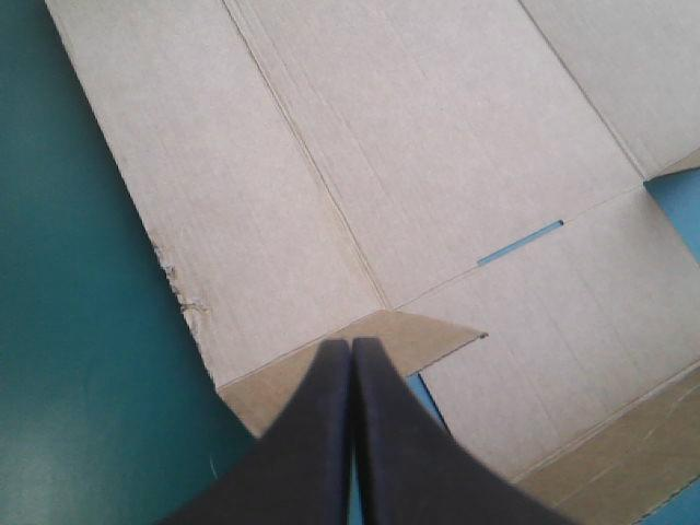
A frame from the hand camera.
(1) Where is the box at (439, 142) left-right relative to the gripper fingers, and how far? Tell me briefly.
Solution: 0.055 m to the right or so.
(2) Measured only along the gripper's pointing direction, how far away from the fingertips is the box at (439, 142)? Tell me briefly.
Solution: Roughly 0.217 m ahead of the tips.
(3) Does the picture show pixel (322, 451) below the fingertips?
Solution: Yes.
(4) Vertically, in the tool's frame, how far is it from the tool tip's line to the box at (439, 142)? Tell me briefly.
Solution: Should be 0.010 m up.
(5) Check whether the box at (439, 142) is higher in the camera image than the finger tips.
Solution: Yes.
